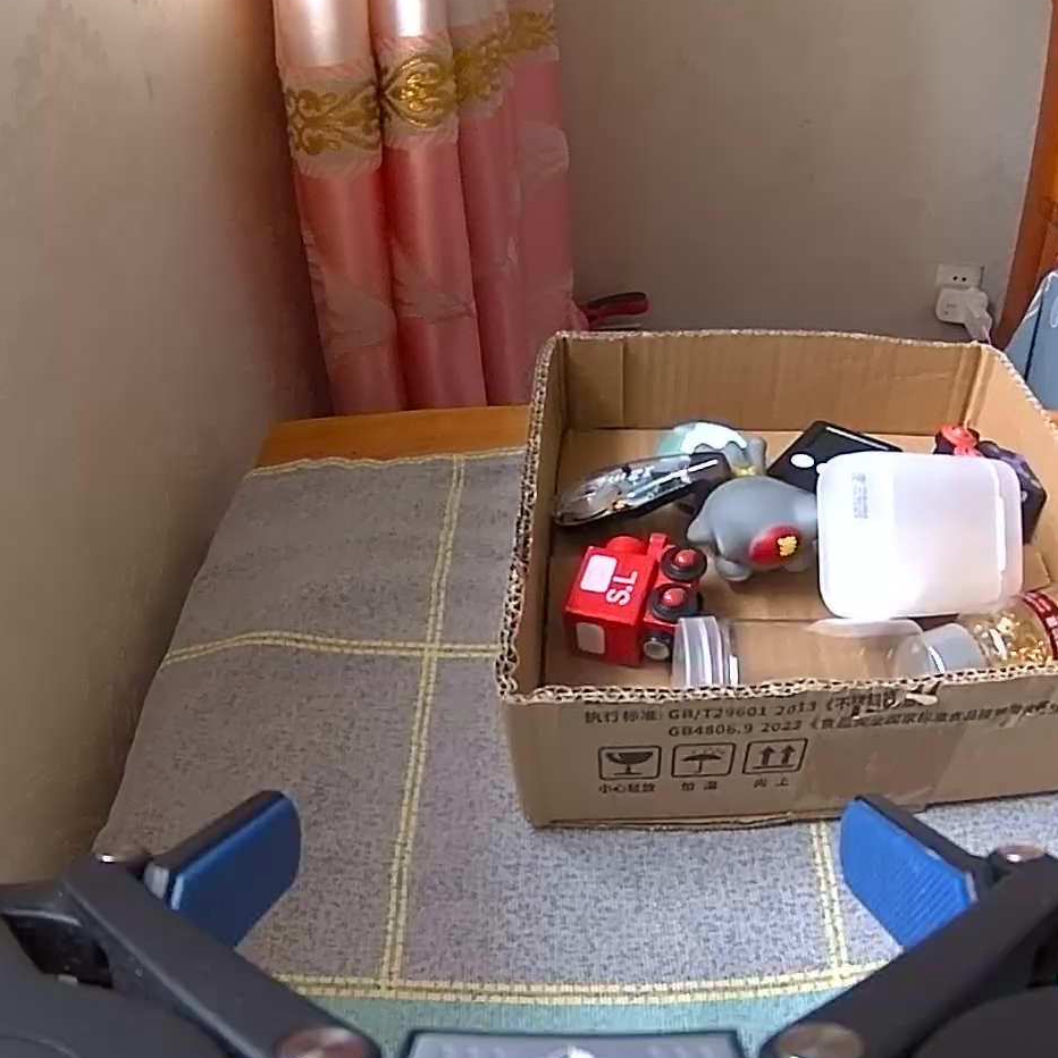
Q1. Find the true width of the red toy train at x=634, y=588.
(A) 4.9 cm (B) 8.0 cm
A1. A

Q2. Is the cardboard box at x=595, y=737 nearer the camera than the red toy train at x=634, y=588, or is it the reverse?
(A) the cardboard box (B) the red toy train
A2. A

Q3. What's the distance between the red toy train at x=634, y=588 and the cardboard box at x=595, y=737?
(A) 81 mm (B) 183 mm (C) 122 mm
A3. A

